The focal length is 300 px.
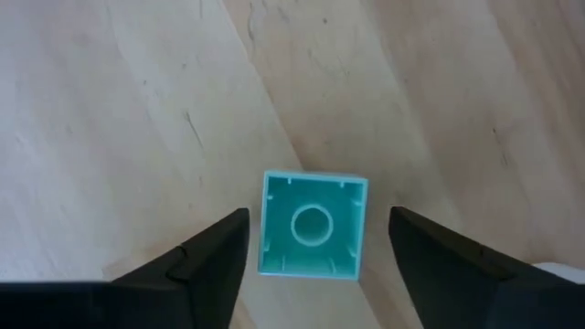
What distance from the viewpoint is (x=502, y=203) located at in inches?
4.43

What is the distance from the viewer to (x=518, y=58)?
109mm

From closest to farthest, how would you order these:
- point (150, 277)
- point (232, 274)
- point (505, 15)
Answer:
point (150, 277), point (232, 274), point (505, 15)

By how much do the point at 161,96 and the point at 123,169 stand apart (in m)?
0.030

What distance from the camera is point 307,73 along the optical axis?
0.355 ft

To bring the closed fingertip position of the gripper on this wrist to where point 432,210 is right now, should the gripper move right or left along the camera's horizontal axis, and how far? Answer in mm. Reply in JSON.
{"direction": "right", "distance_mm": 42}

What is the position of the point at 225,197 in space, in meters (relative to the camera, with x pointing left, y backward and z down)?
(0.026, -0.110, 0.011)

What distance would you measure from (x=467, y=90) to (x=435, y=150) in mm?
25

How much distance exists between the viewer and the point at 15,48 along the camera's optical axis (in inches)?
4.15

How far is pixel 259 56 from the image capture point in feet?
0.352

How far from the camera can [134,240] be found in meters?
0.110

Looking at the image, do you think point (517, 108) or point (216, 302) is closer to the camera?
point (216, 302)

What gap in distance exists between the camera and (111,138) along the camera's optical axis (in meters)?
0.108

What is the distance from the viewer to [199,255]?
0.069 meters

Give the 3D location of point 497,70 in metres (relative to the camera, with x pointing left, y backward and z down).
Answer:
(-0.076, -0.110, -0.036)

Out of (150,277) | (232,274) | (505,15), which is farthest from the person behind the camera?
(505,15)

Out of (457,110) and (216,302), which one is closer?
(216,302)

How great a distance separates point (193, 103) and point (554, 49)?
13.6 cm

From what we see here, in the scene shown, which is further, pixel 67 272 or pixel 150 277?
pixel 67 272

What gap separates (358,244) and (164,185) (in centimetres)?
7.3

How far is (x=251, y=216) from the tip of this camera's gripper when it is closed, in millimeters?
26

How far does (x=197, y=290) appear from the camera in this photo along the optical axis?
63 millimetres

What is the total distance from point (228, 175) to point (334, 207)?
0.138 feet

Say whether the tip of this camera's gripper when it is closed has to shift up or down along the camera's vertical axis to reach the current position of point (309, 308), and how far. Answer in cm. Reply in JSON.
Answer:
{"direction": "down", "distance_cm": 3.5}

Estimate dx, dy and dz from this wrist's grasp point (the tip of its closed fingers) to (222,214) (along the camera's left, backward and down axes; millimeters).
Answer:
(37, -1, -2)

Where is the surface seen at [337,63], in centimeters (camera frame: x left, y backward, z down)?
(-1.6, -10.8, -3.8)

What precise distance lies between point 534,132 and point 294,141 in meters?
0.091
